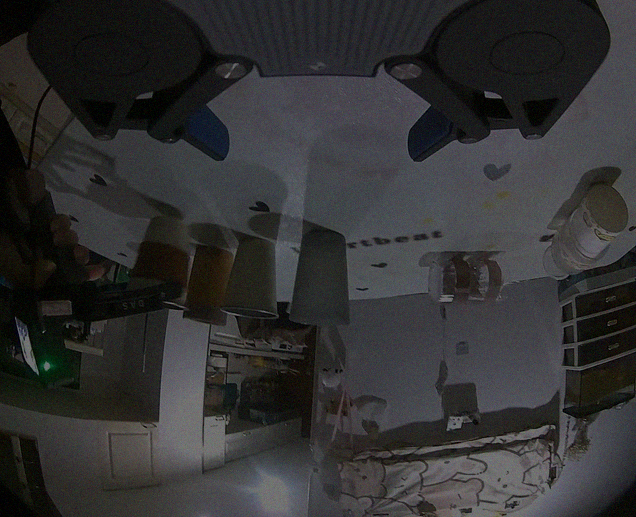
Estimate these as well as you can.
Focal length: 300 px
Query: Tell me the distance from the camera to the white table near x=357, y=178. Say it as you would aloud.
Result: eleven inches
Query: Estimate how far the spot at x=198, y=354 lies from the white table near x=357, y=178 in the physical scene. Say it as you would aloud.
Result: eighty-one inches
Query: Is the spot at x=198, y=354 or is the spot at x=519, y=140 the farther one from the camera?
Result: the spot at x=198, y=354
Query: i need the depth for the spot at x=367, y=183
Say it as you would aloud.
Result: eleven inches
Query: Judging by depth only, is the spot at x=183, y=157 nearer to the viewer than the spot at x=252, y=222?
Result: yes
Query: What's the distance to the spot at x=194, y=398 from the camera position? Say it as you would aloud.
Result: sixty-seven inches
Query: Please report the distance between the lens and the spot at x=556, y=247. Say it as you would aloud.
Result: twelve inches
